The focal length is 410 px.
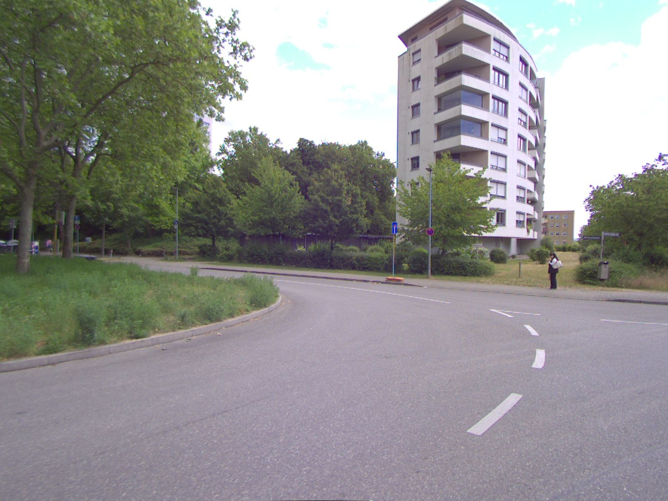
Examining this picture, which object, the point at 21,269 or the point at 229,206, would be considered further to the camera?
the point at 229,206

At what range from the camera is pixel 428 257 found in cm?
2516

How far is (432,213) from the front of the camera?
24.0 meters

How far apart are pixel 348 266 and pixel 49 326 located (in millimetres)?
22476

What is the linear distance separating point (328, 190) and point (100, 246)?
27217mm

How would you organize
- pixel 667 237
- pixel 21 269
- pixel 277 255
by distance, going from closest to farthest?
pixel 21 269 < pixel 667 237 < pixel 277 255

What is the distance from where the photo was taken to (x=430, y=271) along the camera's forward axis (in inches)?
980

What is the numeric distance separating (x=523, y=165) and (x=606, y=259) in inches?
1138

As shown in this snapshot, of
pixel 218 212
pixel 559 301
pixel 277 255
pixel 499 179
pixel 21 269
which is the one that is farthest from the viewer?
pixel 499 179

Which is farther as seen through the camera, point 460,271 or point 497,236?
point 497,236

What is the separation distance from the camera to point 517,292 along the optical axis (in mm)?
17342

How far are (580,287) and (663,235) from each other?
25.3 feet

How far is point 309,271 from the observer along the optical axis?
24306mm

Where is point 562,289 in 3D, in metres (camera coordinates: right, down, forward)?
(10.25, 1.67, 18.70)

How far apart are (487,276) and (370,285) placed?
7.90m

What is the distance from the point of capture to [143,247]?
39.1m

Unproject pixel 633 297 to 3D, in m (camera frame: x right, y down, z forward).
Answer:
(11.77, 1.76, 16.46)

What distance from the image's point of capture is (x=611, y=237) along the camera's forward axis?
78.9 ft

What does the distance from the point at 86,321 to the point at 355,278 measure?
17.0 m

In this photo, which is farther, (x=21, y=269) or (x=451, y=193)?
(x=451, y=193)

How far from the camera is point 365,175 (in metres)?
78.7

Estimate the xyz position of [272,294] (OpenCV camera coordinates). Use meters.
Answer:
(-1.86, 1.27, 12.24)

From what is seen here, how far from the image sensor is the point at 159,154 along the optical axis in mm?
17568
